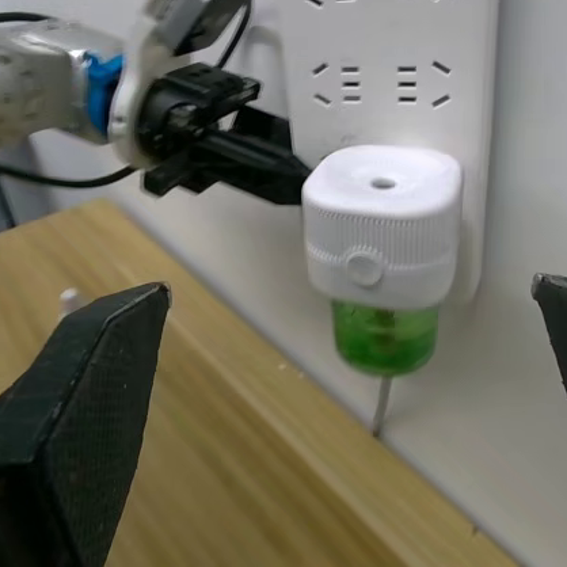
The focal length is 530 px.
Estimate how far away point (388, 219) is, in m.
0.20
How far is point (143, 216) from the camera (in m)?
0.65
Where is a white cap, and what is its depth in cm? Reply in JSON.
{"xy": [381, 206], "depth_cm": 19.6}
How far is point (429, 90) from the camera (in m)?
0.21
